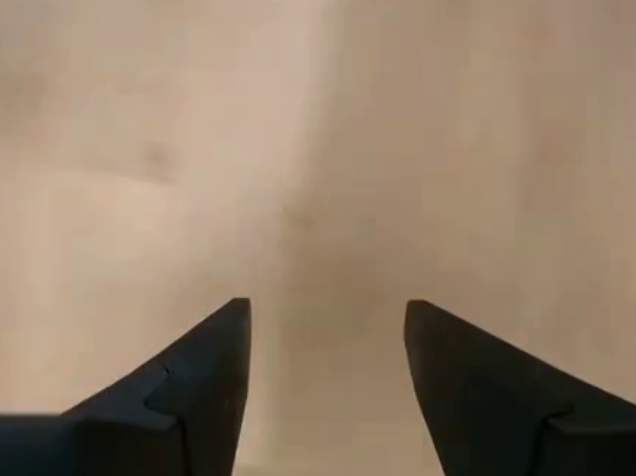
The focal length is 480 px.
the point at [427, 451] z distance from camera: 6.8 inches
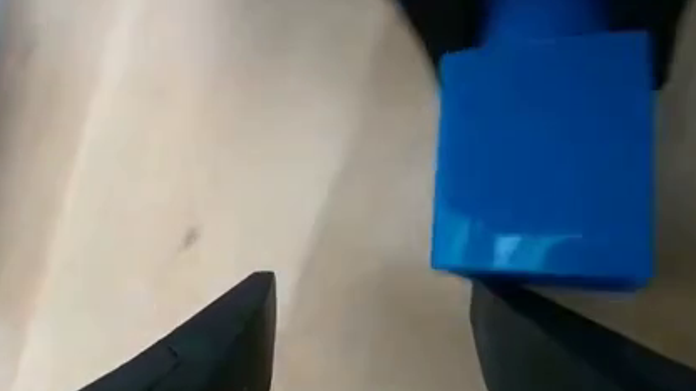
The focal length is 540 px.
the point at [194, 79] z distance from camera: 6.1 inches
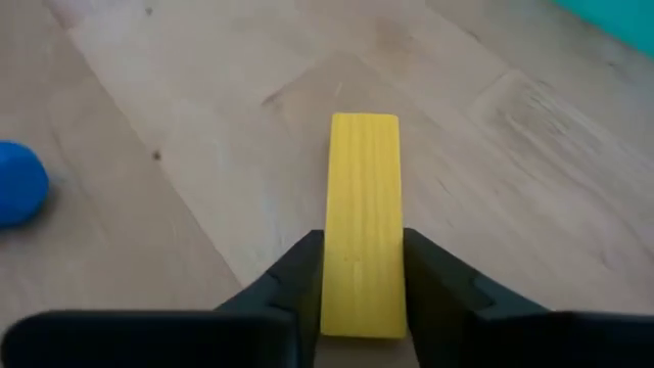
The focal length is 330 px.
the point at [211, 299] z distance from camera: 3.5 inches
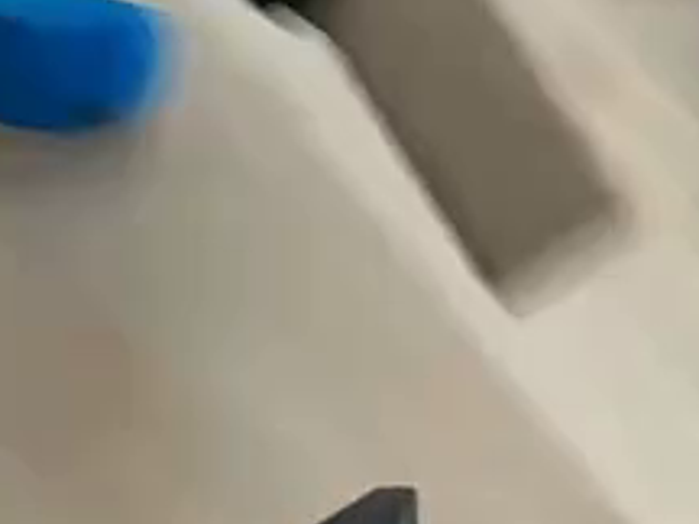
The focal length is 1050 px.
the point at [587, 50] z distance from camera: 14.2 inches
